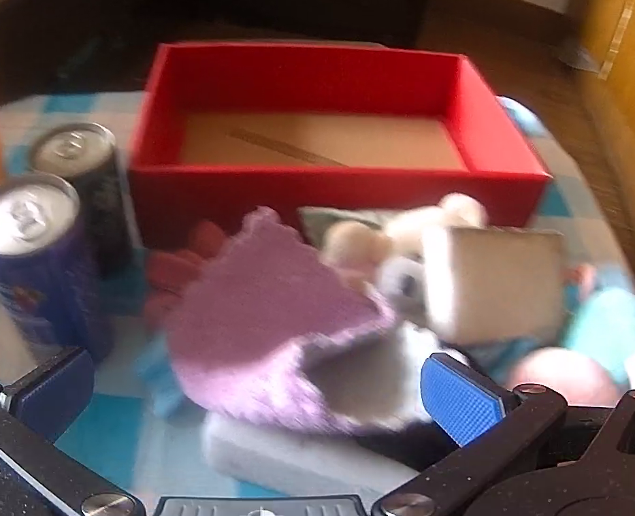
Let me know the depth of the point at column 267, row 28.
I'd say 115.0 centimeters.
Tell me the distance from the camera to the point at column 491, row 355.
It's 26.0 centimeters away.
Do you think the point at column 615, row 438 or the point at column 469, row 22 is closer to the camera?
That's the point at column 615, row 438.
